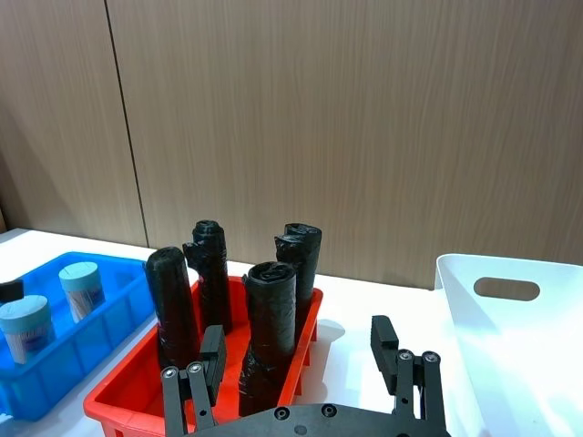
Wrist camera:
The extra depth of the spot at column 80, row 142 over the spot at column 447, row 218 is 6.4 inches.
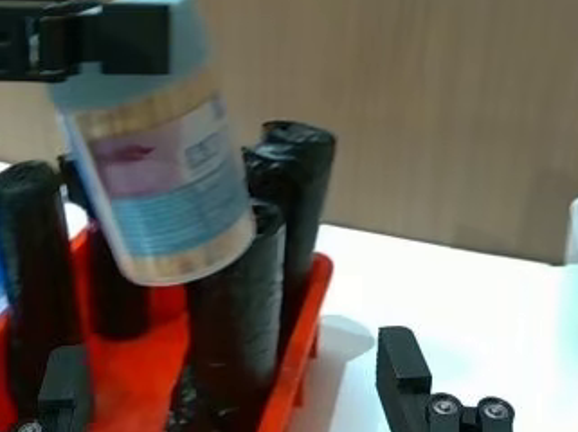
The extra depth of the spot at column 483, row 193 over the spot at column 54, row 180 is 9.5 inches.
